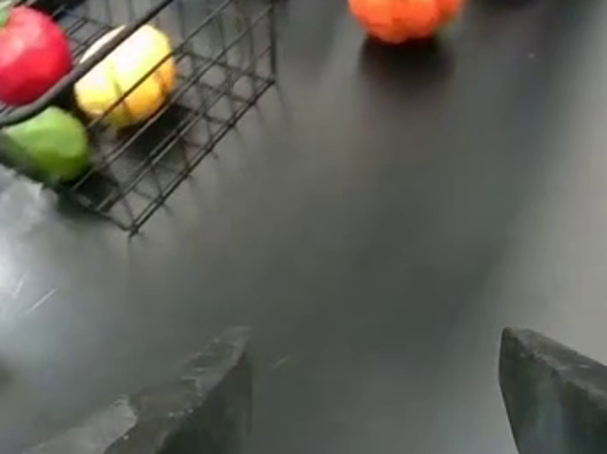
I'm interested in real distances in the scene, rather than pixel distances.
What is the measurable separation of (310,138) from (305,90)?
49mm

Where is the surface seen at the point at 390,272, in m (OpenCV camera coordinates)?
(0.049, 0.026, 0.318)

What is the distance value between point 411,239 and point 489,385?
0.312 feet

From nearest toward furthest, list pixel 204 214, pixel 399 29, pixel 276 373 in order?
1. pixel 276 373
2. pixel 204 214
3. pixel 399 29

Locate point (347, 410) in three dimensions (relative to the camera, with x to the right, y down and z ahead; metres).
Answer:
(0.022, 0.090, 0.276)

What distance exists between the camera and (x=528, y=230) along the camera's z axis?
0.321 meters

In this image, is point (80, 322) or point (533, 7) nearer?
point (80, 322)

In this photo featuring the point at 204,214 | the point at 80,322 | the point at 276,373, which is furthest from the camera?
the point at 204,214

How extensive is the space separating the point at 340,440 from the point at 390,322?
6.7 centimetres

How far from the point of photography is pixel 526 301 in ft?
0.970

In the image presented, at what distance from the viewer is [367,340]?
296mm

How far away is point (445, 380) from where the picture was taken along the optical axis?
27.7 cm

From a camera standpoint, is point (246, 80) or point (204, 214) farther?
point (246, 80)

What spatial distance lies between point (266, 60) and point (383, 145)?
0.427 ft

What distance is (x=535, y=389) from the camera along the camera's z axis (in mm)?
88

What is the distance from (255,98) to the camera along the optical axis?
1.379 feet

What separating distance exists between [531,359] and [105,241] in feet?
1.040

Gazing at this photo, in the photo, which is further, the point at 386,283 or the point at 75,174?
the point at 75,174

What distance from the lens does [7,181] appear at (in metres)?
0.408

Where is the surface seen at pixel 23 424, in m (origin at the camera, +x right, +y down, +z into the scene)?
(-0.144, 0.103, 0.296)

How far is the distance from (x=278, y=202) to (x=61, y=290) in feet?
0.460

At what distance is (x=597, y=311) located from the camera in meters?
0.286

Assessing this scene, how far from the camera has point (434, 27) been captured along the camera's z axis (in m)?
0.409
